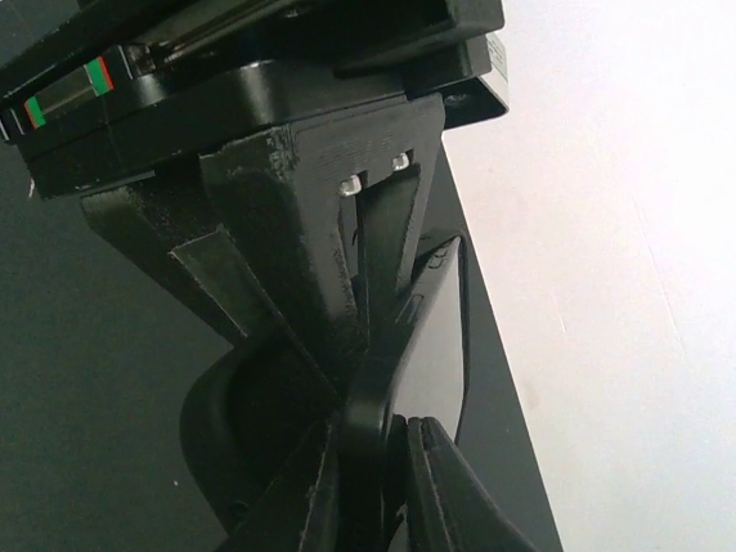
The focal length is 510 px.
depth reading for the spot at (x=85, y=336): 29.4 centimetres
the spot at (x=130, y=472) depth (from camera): 29.1 centimetres
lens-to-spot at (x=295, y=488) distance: 6.5 centimetres
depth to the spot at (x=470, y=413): 54.2 centimetres
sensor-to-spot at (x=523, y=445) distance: 59.7 centimetres
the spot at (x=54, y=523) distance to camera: 26.0 centimetres
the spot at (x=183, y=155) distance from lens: 8.2 centimetres
